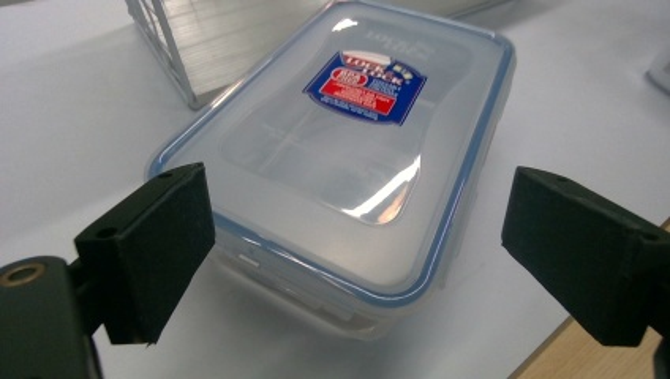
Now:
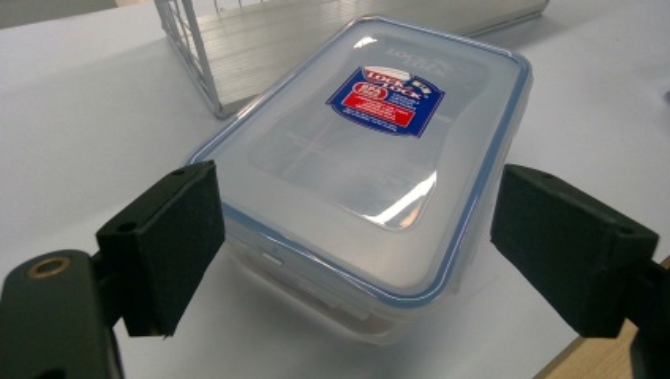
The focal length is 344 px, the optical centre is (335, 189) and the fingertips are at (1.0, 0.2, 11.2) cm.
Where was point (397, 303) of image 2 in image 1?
[381, 303]
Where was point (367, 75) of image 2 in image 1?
[345, 60]
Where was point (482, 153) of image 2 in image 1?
[467, 140]
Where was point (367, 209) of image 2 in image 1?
[348, 203]
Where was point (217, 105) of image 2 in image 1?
[190, 95]
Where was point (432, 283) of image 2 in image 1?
[417, 280]
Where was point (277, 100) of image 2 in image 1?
[251, 89]
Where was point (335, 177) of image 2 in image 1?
[314, 170]
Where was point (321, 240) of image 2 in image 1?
[300, 239]
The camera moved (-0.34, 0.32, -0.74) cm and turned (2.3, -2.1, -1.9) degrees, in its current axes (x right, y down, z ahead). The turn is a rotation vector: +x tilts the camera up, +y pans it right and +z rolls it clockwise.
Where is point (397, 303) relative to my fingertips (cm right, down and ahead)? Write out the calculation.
In image 1: (381, 303)
Lens distortion: small
With the camera's turn undone = (381, 303) rotated by (-2.3, 2.1, 1.9) degrees = (391, 321)
Shift in y = 321 - 303 = 18 px
Pixels from centre = 321 - 189 = 132 px
Depth = (focal length * move down - pixels from centre * move ahead) / shift = (344 * 0.32 - 132 * (-0.74)) / 18 = (110.08 - (-97.68)) / 18 = 207.76 / 18 = 11.5 cm
Right of the camera = (x - centre x) * depth / focal length = (397 - 335) * 11.5 / 344 = 2.1 cm
Down from the camera = (y - centre y) * depth / focal length = (303 - 189) * 11.5 / 344 = 3.8 cm
Offset = (right, down, depth) - fingertips = (2.1, 3.8, 11.5) - (1.0, 0.2, 11.2) = (1.1, 3.6, 0.3) cm
Between the fingers? no
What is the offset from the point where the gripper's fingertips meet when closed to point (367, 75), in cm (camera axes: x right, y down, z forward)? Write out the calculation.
In image 1: (345, 60)
Lens distortion: small
With the camera's turn undone = (345, 60) rotated by (-2.3, 2.1, 1.9) degrees = (361, 76)
Shift in x = 361 - 367 = -6 px, too small to triangulate
Depth by eye ≈ 19.5 cm
Right of the camera = (x - centre x) * depth / focal length = (367 - 335) * 19.5 / 344 = 1.8 cm
Down from the camera = (y - centre y) * depth / focal length = (75 - 189) * 19.5 / 344 = -6.5 cm
Offset = (right, down, depth) - fingertips = (1.8, -6.5, 19.5) - (1.0, 0.2, 11.2) = (0.8, -6.7, 8.3) cm
Between the fingers? no
